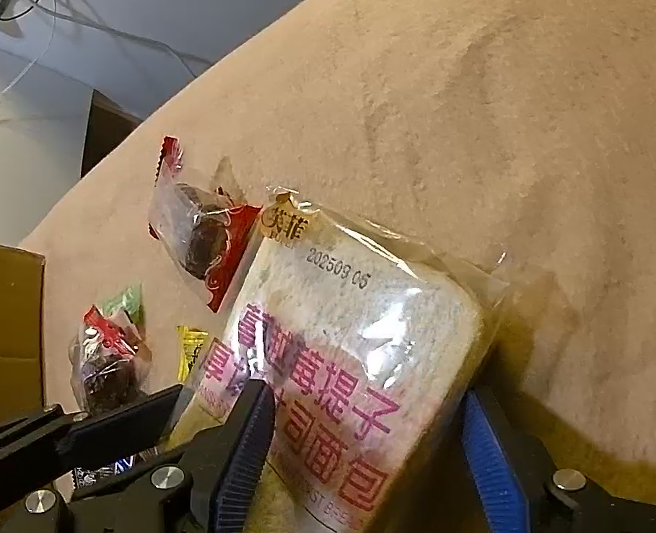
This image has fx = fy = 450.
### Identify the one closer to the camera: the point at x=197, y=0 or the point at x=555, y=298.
point at x=555, y=298

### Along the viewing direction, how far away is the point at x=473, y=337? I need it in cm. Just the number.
10.1

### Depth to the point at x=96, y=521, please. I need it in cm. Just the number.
6.4

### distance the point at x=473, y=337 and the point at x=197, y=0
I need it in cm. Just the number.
68.2

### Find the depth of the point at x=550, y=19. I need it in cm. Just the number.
13.2

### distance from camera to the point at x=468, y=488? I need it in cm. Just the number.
12.6

